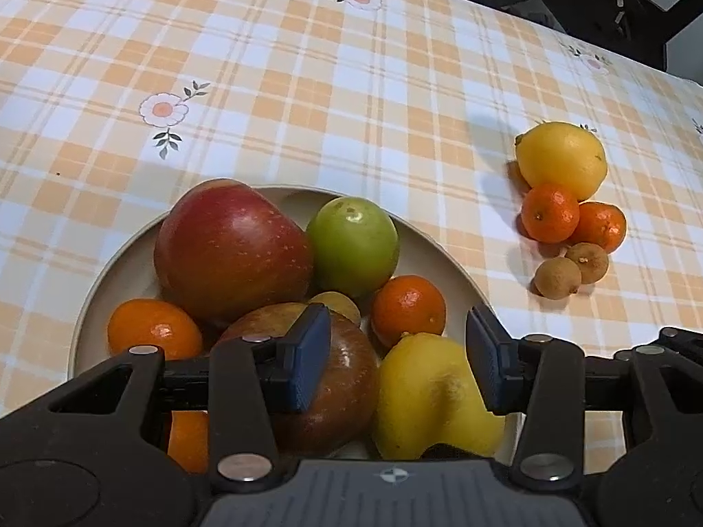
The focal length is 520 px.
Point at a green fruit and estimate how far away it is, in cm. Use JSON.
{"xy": [355, 239], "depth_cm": 22.4}
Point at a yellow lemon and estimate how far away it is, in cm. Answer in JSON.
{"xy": [431, 400], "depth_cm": 17.7}
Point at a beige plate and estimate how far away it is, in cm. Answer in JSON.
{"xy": [130, 273], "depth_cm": 20.3}
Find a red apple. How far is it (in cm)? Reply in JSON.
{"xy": [229, 255], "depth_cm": 18.6}
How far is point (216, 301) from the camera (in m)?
0.19
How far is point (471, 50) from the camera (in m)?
0.45
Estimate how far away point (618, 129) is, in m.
0.46
